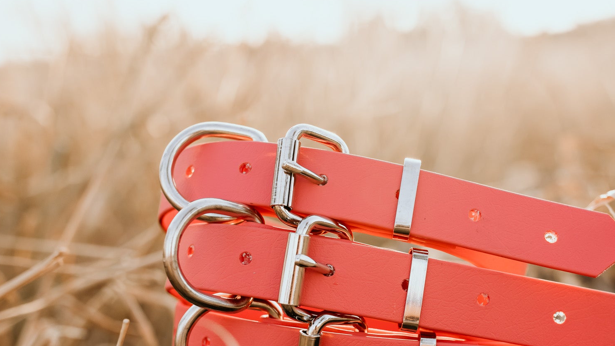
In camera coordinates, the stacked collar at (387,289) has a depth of 24 centimetres.
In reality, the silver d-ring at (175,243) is 4 centimetres wide.
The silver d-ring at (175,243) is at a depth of 23 centimetres.
